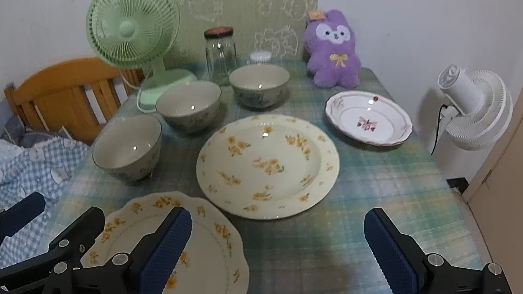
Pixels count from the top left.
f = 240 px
Operator: which direction does the purple plush rabbit need to be dragged to reach the white fan, right or left?
Robot: right
Operator: hey, quick one: if someone slid the round yellow-flowered plate at (263, 167) over to the purple plush rabbit, would it be getting closer to the camera or farther from it?
Robot: farther
Operator: is the white fan left or right of the round yellow-flowered plate at (263, 167) in this picture?
Robot: right
Operator: is the round yellow-flowered plate at (263, 167) narrow enough for a gripper opening of 8.4 cm? (Y/N)
Robot: N
Operator: Which direction in the image, down or up, should the round yellow-flowered plate at (263, 167) be moved toward the white fan?
Robot: up
